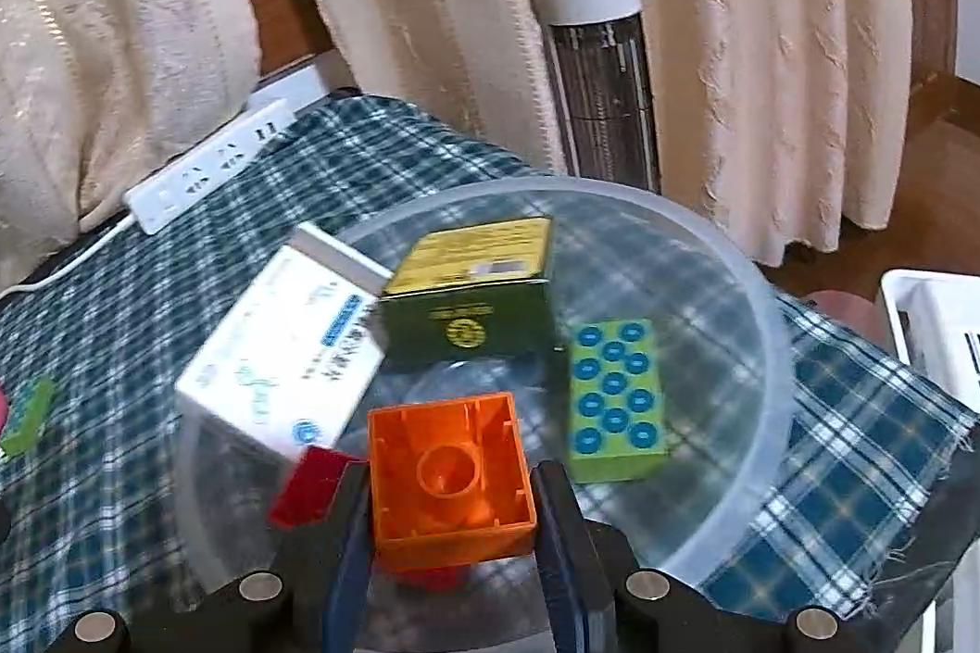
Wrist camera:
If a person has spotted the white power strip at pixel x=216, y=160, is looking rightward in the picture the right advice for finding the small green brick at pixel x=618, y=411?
yes
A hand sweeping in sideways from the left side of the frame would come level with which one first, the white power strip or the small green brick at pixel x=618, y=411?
the white power strip
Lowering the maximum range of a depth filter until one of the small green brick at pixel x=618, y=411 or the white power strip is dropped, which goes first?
the white power strip
